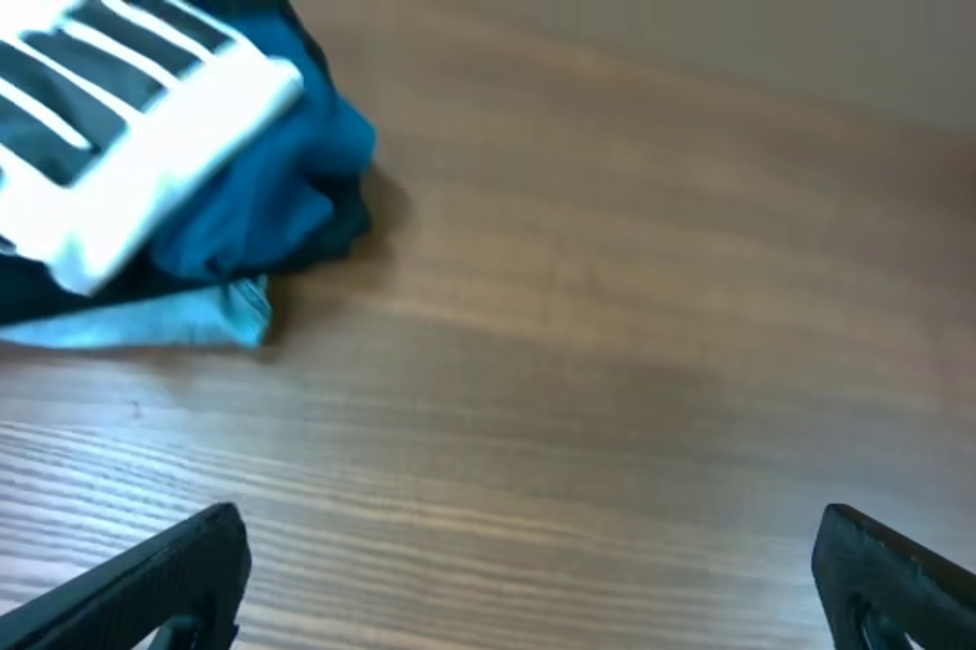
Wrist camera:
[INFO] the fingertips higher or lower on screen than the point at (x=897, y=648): higher
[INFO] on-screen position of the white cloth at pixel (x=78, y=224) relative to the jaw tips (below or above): above
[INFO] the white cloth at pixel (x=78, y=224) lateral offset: 9.2 in to the left
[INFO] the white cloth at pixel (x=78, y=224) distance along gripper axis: 8.6 in
